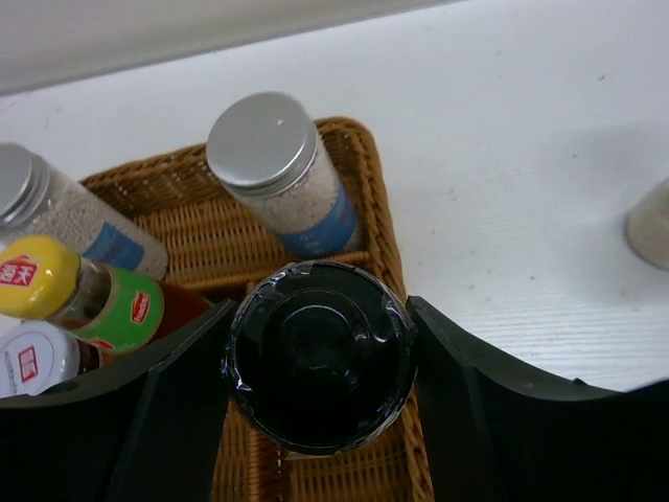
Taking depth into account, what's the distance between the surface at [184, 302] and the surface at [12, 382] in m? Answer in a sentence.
Between the surface at [184, 302] and the surface at [12, 382], the distance is 0.125 m.
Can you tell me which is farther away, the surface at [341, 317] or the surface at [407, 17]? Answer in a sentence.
Between the surface at [341, 317] and the surface at [407, 17], the greater distance from the camera belongs to the surface at [407, 17].
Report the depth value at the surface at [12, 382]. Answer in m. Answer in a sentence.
From the lens, the surface at [12, 382] is about 0.246 m away.
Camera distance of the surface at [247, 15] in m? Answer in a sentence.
The scene depth at the surface at [247, 15] is 0.495 m.
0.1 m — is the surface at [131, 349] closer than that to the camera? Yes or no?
No
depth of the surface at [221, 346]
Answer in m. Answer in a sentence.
The z-distance from the camera to the surface at [221, 346] is 0.123 m.
